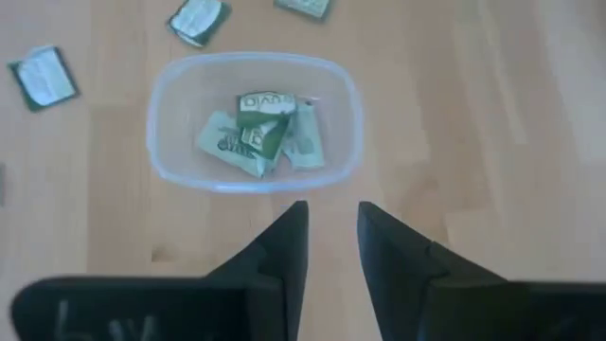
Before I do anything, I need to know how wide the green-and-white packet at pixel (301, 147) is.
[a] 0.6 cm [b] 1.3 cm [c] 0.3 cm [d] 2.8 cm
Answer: d
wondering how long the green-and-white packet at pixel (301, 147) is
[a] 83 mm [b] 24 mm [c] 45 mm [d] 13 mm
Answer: c
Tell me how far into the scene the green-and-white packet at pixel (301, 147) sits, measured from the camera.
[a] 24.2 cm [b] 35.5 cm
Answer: a
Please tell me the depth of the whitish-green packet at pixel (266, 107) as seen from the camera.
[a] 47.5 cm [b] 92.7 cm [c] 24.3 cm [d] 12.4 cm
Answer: c
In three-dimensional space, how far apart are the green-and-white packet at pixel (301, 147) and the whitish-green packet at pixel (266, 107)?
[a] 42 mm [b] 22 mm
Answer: a
